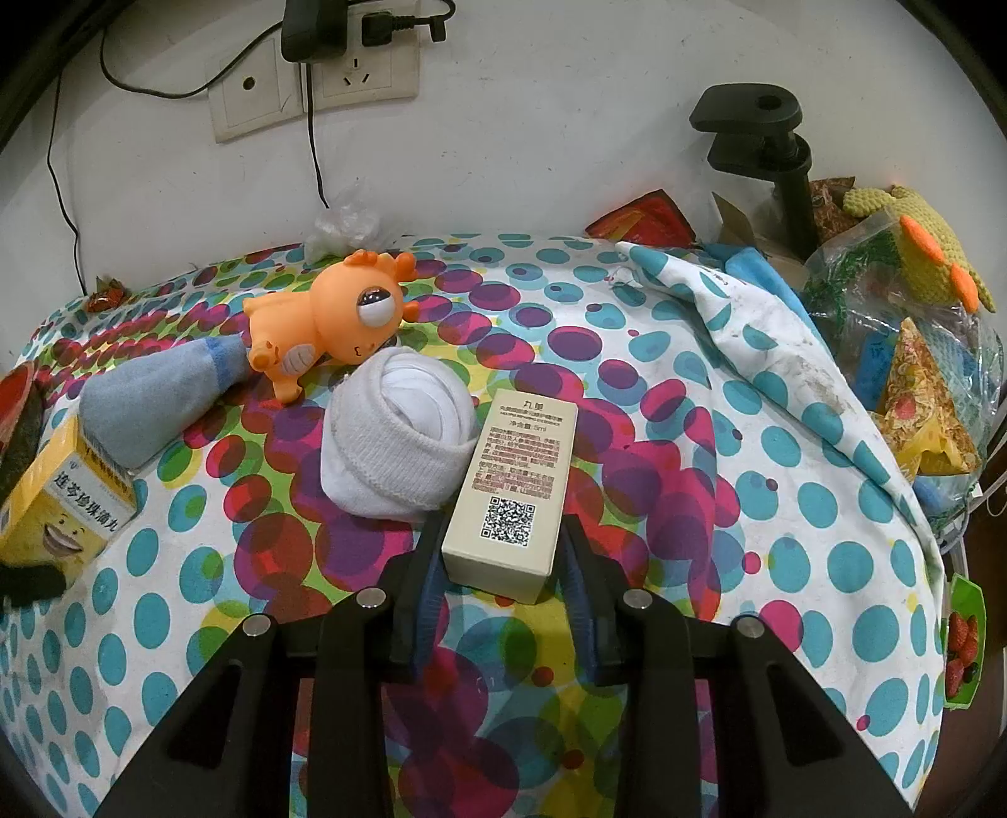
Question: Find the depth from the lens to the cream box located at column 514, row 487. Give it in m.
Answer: 0.108

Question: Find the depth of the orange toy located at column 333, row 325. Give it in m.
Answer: 0.145

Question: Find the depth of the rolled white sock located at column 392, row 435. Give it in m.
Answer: 0.103

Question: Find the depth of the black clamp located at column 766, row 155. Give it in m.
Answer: 0.169

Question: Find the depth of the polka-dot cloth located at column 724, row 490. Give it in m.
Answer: 0.139

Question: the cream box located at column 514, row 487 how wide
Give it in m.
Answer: 0.029

